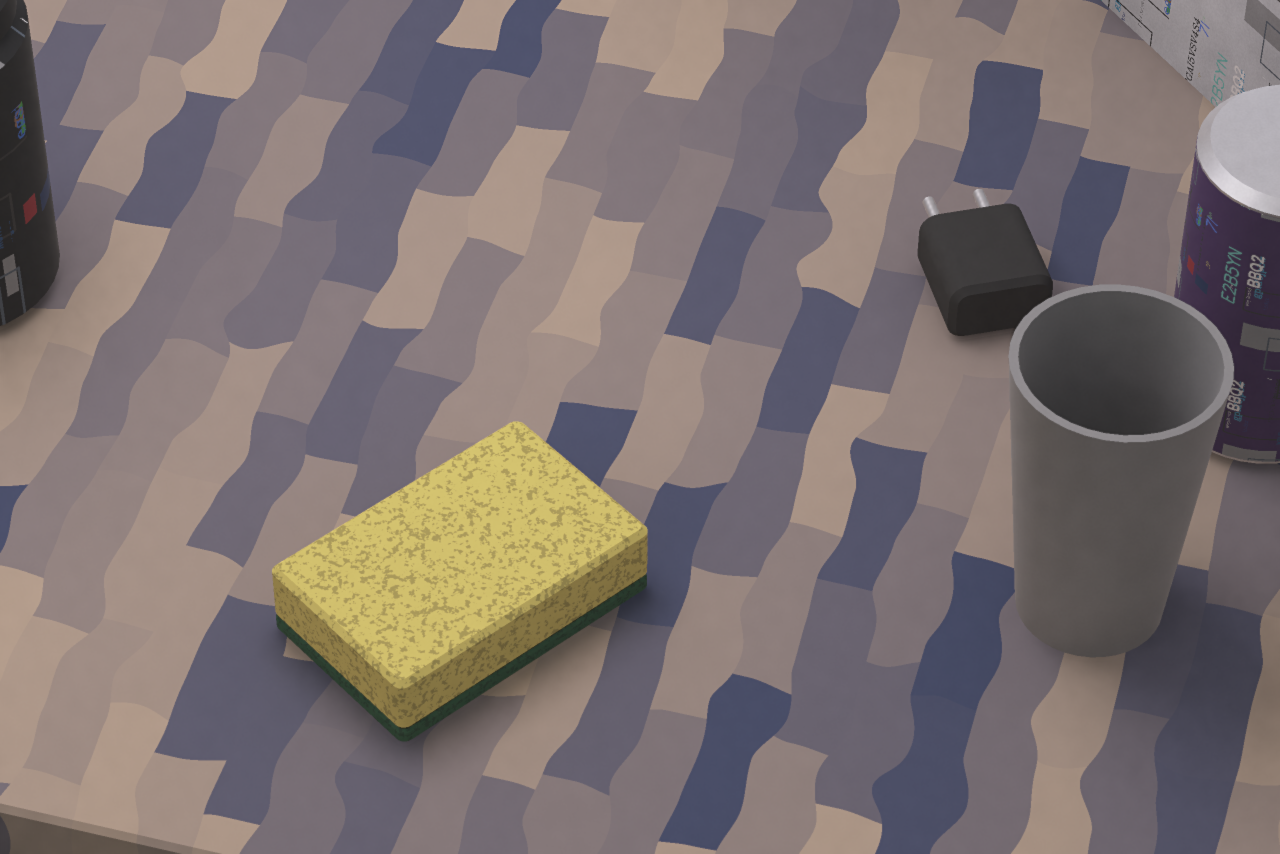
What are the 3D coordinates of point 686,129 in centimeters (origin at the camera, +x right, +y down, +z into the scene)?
(1.7, -11.2, 147.3)

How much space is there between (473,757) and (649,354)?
0.193 meters

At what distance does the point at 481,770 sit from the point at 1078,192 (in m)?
0.349

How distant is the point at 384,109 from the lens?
148.0 cm

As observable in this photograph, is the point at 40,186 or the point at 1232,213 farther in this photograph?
the point at 40,186

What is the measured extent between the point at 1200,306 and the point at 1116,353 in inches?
2.43

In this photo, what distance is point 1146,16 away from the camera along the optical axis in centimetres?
150.2

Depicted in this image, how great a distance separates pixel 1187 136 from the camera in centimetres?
147.3

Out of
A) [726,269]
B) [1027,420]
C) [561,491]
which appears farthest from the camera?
[726,269]

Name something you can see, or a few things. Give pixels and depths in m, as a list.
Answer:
- sponge (460, 579): 1.274 m
- plug (982, 266): 1.386 m

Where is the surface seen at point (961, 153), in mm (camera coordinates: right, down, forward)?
(120, -102, 1465)

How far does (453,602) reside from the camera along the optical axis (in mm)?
1267

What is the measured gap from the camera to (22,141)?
4.419 feet

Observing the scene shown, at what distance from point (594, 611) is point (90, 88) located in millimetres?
331

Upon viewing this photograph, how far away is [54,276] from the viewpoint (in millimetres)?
1404

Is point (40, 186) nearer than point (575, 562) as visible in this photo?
No

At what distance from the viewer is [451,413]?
53.85 inches

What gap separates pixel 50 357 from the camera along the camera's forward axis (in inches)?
54.56
